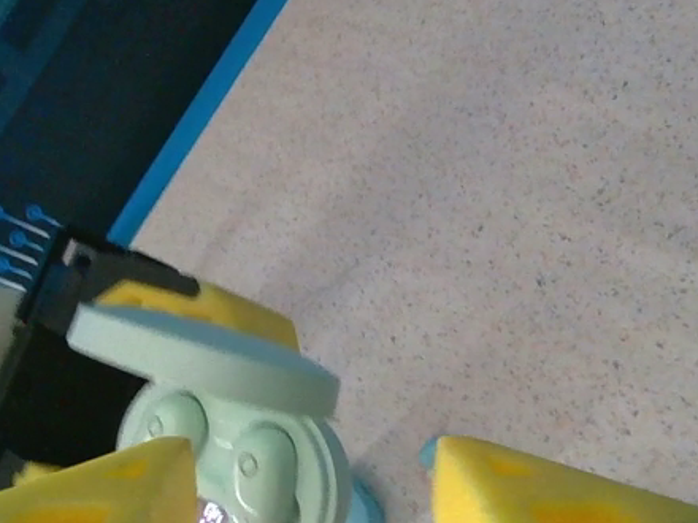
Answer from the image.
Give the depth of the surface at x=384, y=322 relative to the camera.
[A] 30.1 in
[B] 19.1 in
[B]
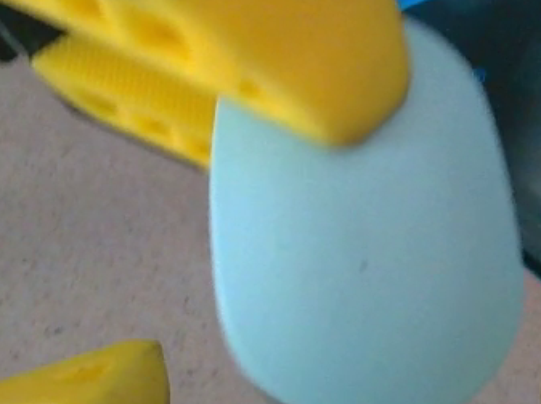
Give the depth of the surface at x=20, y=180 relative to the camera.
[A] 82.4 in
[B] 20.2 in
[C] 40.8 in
[B]
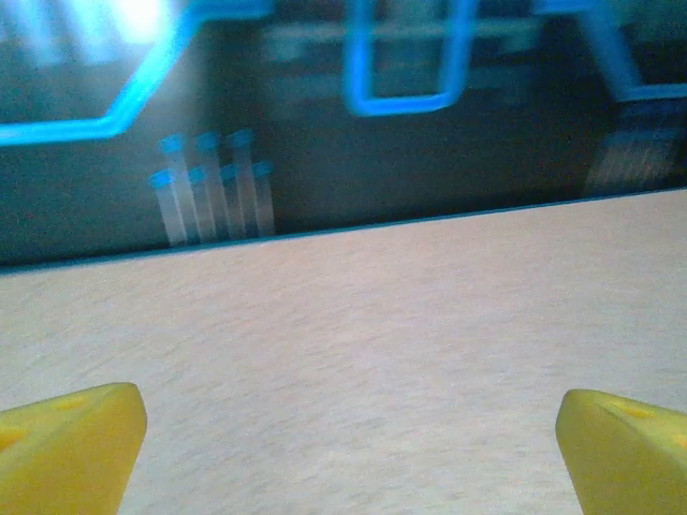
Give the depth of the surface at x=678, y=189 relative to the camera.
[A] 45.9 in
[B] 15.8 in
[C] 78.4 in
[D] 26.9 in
[D]
